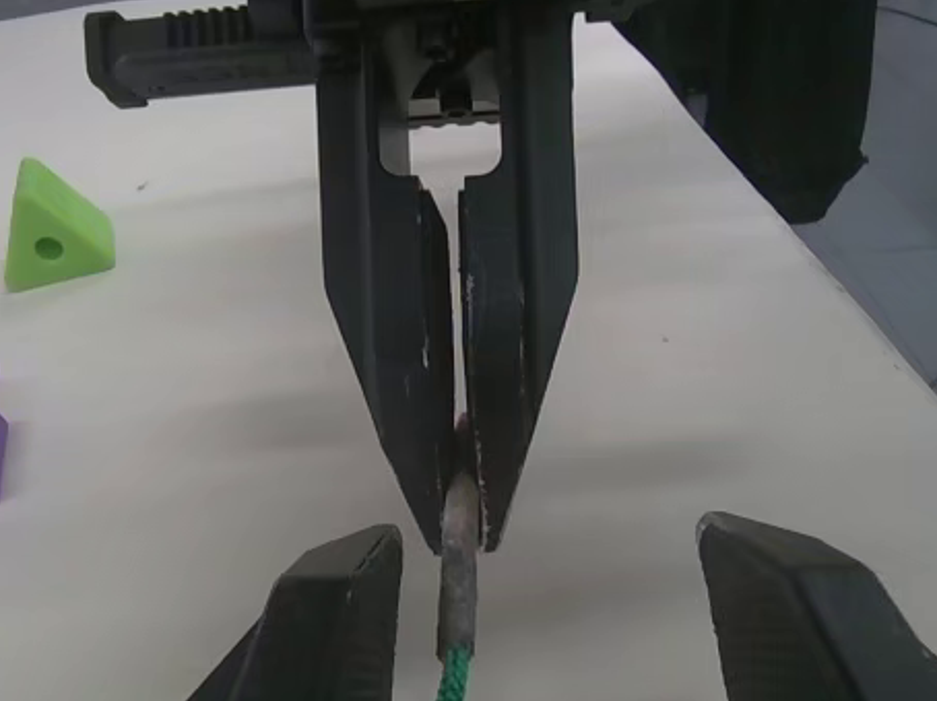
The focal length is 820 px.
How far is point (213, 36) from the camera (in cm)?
12.0
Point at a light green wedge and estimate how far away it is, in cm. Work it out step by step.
Location: (52, 225)
Opposite edges: (11, 224), (110, 224)
Size in the image = 110 - 11 = 99 px
Actual size ~ 3.0 cm
Depth = focal length * actual size / size in the image = 820 * 3.0 / 99 = 24.8 cm
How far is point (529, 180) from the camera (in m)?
0.11
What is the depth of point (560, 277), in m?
0.11
